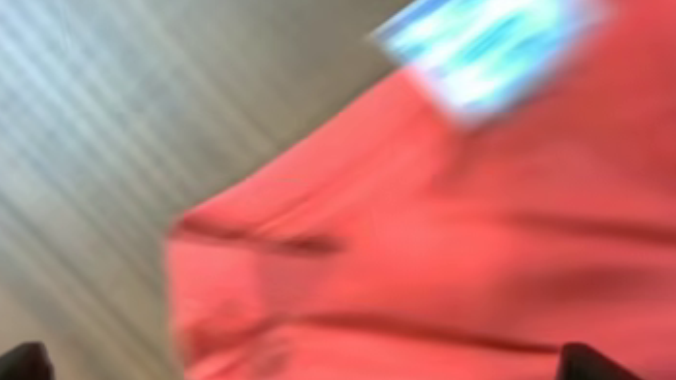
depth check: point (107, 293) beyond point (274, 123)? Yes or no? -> Yes.
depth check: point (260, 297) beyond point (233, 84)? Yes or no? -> Yes.
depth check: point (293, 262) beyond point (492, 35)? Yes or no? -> Yes.
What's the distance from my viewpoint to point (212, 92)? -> 163 millimeters.
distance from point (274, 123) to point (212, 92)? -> 18 millimeters.
